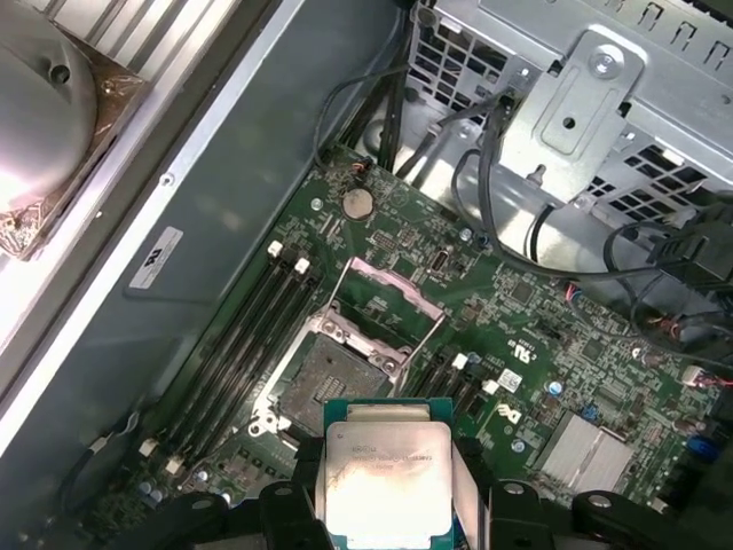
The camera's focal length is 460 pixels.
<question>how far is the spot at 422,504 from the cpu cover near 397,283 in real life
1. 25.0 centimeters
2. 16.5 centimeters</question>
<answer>2</answer>
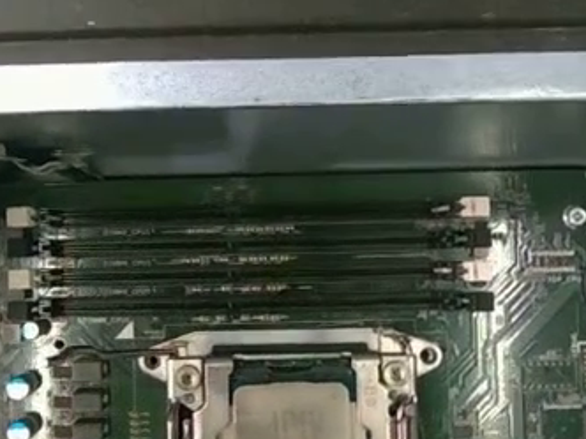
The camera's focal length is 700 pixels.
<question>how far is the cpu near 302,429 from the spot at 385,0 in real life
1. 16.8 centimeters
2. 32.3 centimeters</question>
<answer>1</answer>
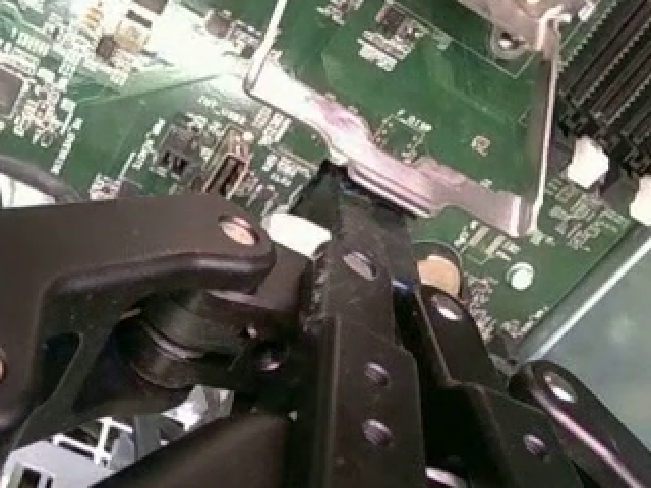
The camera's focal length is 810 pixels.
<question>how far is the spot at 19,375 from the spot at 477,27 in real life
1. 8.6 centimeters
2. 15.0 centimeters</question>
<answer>2</answer>
